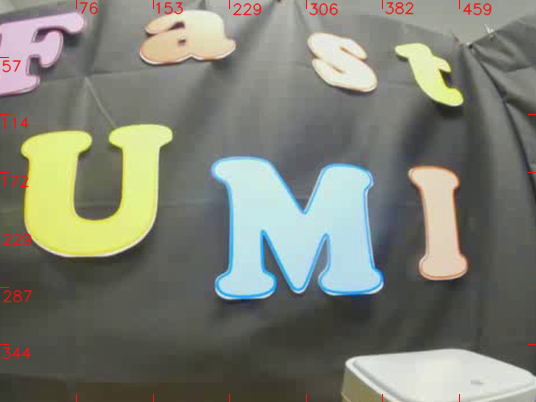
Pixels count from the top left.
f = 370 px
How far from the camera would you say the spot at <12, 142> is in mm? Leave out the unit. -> 707
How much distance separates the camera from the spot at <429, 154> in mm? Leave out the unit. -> 926
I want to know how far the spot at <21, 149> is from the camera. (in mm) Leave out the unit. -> 706
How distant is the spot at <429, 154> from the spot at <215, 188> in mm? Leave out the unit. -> 588
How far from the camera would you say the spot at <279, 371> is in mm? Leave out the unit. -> 682
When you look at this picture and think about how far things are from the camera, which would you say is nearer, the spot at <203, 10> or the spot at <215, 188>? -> spot at <215, 188>
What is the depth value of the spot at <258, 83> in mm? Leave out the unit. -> 870
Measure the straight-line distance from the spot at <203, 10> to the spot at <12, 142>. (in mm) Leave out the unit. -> 681
